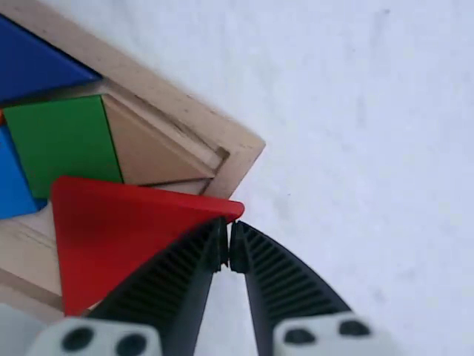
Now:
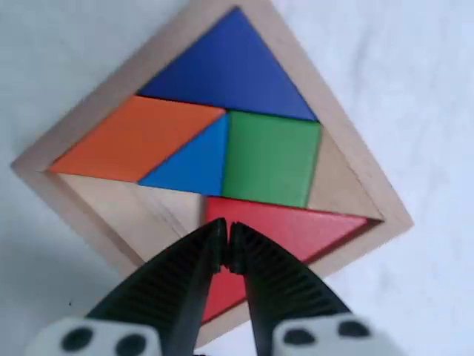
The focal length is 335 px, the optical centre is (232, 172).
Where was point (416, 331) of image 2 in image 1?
[358, 249]
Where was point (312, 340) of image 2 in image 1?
on the gripper
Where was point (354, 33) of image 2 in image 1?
out of view
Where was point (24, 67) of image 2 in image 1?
out of view
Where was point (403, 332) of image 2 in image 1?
[343, 255]
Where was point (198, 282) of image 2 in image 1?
on the gripper
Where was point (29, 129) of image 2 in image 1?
out of view
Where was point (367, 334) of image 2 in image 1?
on the gripper
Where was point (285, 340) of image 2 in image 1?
on the gripper
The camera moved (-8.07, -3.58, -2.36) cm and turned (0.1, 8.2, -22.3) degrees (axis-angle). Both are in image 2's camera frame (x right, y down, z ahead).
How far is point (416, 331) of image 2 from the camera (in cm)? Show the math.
Same point in image 1: (358, 249)
Lens distortion: small
With the camera's turn undone = (358, 249) rotated by (-0.1, -8.2, 22.3) degrees = (270, 279)
Parallax in x = 270 − 416 = -146 px
Pixels from centre = 270 − 232 = 38 px
Depth = (focal length × move right − pixels from centre × move ahead) / parallax = (335 × (-8.07) − 38 × (-2.36)) / (-146) = (-2703.45 − (-89.68)) / (-146) = -2613.77 / (-146) = 17.9 cm
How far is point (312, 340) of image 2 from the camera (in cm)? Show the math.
Same point in image 1: it moves with the camera, so can't triangulate
Estimated depth ≈ 7.3 cm
